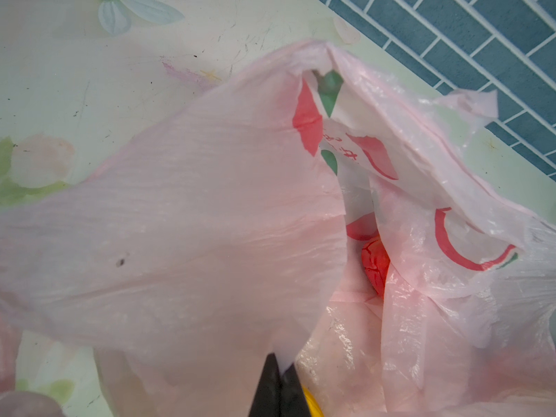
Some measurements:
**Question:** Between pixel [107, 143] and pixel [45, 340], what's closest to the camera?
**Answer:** pixel [45, 340]

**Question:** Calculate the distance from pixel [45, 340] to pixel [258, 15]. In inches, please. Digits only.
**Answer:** 15.7

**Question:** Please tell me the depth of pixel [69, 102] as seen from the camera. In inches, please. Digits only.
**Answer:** 8.3

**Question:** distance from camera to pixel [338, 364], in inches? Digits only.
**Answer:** 8.2

